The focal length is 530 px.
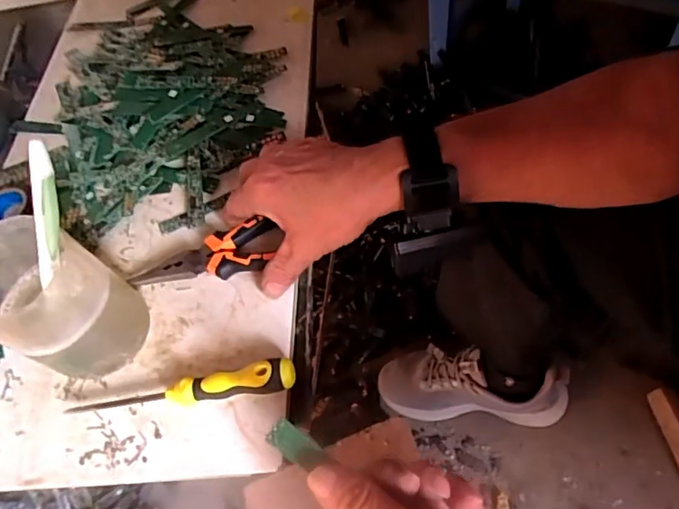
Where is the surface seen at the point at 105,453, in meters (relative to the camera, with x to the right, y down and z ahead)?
(-0.151, 0.130, 0.363)

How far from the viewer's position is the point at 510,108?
33.7 cm

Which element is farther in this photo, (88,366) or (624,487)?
(624,487)

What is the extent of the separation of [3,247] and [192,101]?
0.695ft

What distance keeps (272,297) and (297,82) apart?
0.770 ft

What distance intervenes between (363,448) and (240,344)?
33.4 centimetres

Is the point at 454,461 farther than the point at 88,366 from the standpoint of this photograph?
Yes

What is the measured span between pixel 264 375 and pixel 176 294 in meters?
0.12

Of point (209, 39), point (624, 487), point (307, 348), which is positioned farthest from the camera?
point (624, 487)

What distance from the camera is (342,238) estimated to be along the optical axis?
0.35 metres

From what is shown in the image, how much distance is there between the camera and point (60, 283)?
1.063ft

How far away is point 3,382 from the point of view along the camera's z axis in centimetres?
40.8

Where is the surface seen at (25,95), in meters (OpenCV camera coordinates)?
(-0.334, -0.171, 0.612)

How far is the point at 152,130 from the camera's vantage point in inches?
19.58

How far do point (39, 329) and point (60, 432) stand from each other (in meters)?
0.09

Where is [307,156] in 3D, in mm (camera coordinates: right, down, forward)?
(-21, -66, 364)

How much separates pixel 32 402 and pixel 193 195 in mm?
189

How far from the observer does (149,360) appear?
39.6cm

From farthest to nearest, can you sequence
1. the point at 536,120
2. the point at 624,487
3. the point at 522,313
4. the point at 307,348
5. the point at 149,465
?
the point at 624,487
the point at 522,313
the point at 307,348
the point at 149,465
the point at 536,120

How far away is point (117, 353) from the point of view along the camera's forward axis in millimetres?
378

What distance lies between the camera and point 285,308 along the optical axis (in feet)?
1.29

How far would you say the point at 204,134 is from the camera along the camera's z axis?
1.599 ft

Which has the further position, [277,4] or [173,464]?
[277,4]
